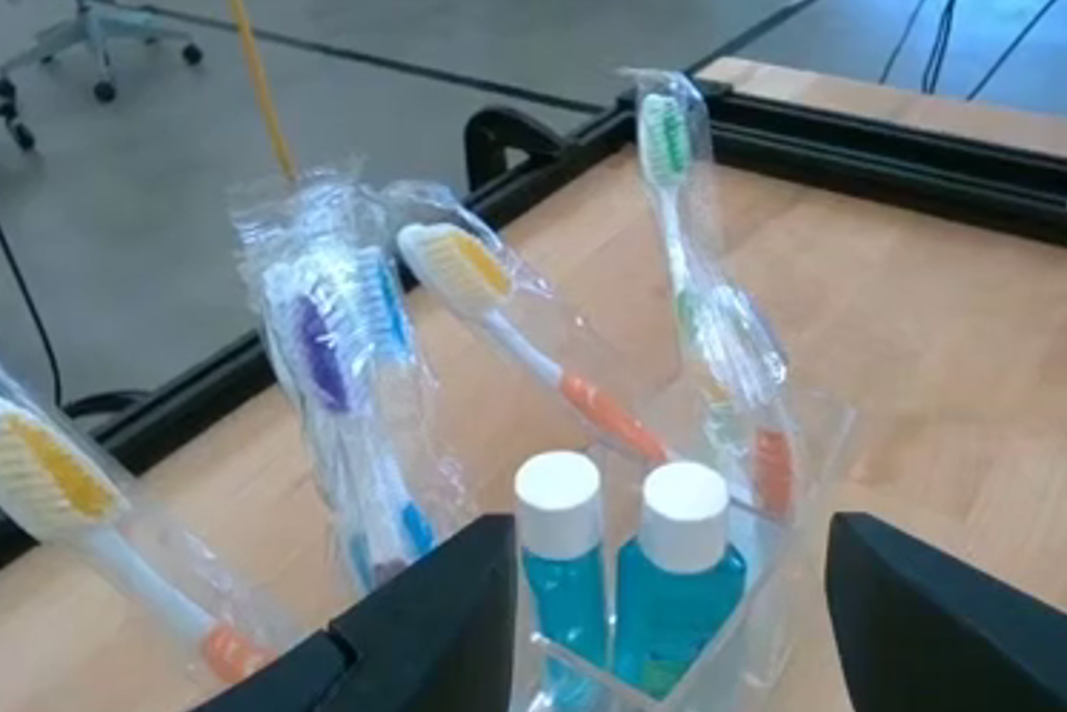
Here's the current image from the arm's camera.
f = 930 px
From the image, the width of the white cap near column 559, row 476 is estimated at 0.02 m.
